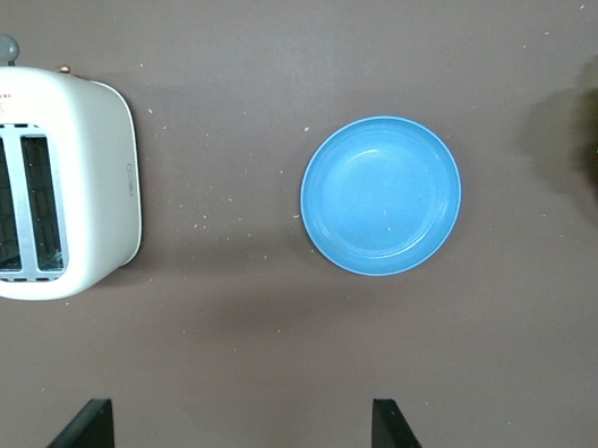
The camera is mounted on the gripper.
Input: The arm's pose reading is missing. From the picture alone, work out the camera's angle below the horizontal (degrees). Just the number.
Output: 80
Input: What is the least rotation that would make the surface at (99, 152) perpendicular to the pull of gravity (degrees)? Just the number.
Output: 87
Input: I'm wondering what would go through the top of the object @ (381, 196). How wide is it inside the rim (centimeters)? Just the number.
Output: 18.6
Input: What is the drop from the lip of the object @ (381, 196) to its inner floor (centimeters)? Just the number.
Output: 1.3
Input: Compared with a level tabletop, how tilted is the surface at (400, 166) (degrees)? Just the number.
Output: 3
